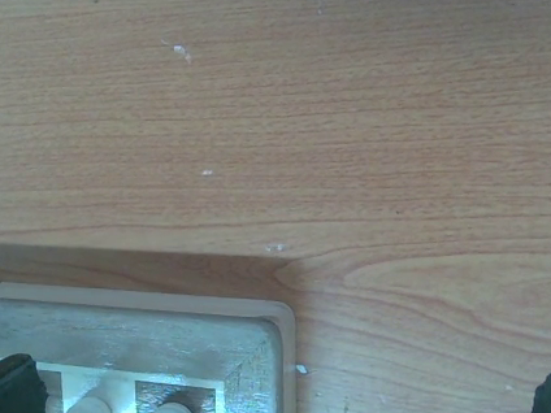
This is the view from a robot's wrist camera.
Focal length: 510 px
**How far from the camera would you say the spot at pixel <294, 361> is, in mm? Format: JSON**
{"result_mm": 191}

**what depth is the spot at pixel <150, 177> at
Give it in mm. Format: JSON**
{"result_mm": 201}

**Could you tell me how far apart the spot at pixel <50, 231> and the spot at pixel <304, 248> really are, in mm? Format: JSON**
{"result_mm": 108}

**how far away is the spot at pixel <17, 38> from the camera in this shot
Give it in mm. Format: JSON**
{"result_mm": 209}

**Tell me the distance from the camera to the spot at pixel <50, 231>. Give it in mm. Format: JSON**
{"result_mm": 214}

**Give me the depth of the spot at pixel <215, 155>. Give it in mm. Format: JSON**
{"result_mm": 193}

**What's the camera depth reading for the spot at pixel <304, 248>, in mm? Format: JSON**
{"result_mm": 189}

